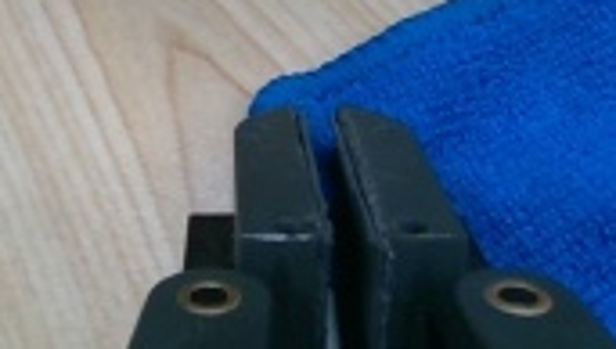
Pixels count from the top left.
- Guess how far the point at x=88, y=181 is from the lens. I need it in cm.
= 12
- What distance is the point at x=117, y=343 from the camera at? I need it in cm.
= 11
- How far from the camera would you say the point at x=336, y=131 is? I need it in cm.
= 10
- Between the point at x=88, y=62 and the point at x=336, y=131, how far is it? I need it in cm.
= 5
